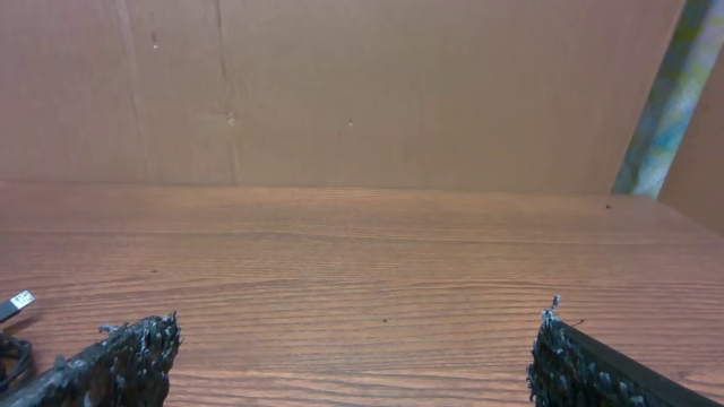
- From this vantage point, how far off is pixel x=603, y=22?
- 0.527 meters
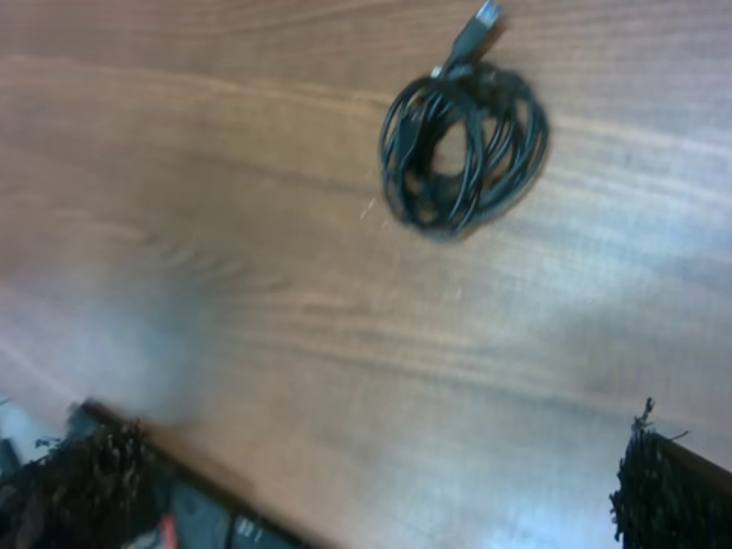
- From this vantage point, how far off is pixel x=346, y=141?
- 0.396 meters
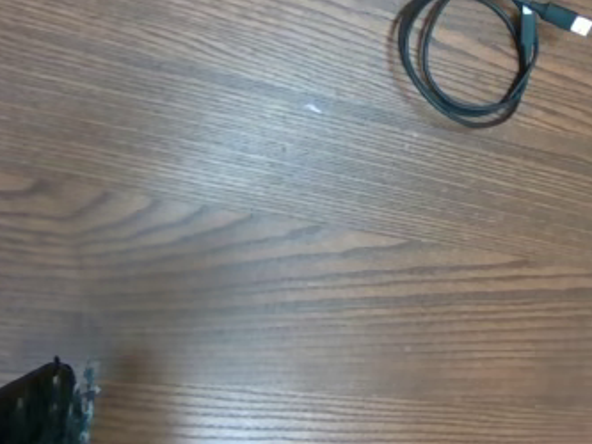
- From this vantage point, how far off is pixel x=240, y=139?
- 0.399 meters
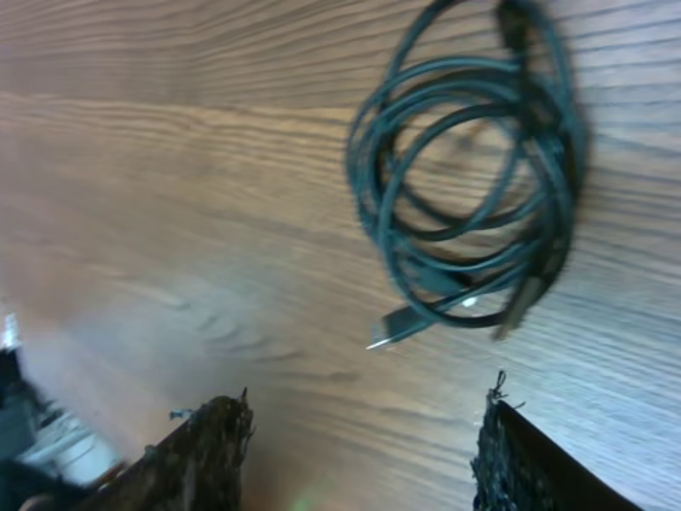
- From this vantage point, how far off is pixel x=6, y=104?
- 0.532 meters
